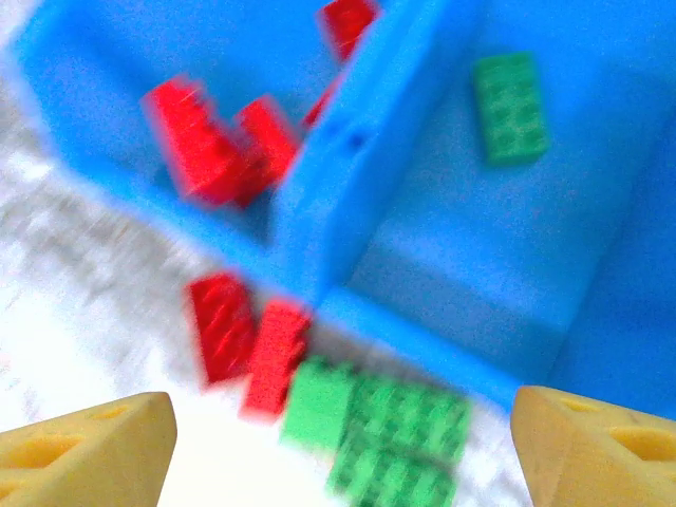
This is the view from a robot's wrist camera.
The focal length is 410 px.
range the green brick located at (414, 419) to the long bright-blue three-bin plastic tray located at (510, 277): 99 millimetres
the green brick located at (414, 419) max extent: 63 millimetres
gripper opening for the red lego located at (219, 298): 33 millimetres
the green brick located at (414, 419) real width: 35 millimetres
true length of the green block located at (505, 79): 66 millimetres
